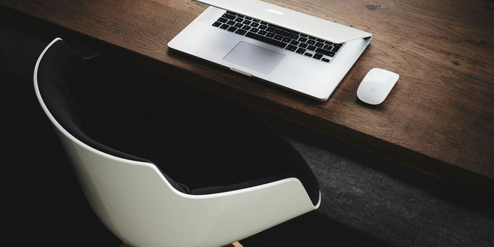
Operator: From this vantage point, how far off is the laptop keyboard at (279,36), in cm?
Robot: 154.3 cm
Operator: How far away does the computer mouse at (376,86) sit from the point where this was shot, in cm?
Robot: 141.4 cm
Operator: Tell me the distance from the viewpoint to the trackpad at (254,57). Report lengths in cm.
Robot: 149.6 cm
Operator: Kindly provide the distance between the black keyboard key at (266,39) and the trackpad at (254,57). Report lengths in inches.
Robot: 2.4 in
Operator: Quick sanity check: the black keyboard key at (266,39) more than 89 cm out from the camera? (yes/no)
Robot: Yes
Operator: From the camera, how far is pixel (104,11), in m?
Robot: 1.641 m
